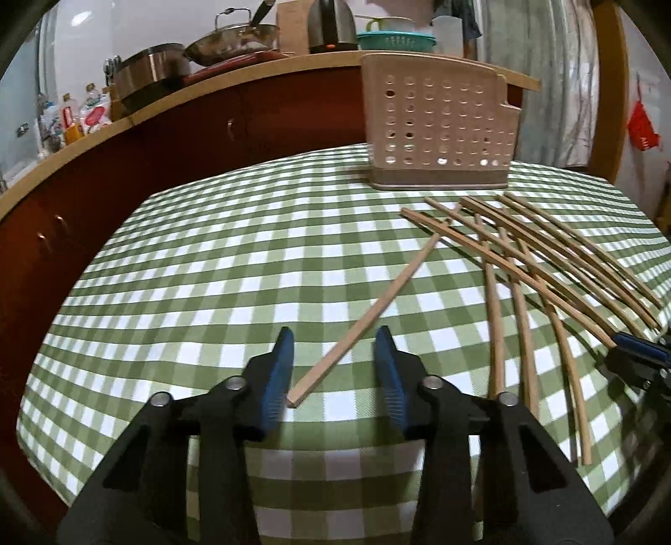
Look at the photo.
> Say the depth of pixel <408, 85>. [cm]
18.6 centimetres.
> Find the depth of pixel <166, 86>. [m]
0.534 metres.
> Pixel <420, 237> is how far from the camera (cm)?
19.6 centimetres.
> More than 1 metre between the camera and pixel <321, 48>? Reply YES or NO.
NO.
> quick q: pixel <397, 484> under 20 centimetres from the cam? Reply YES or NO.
YES.
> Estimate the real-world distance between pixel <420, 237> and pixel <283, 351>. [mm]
142 millimetres.
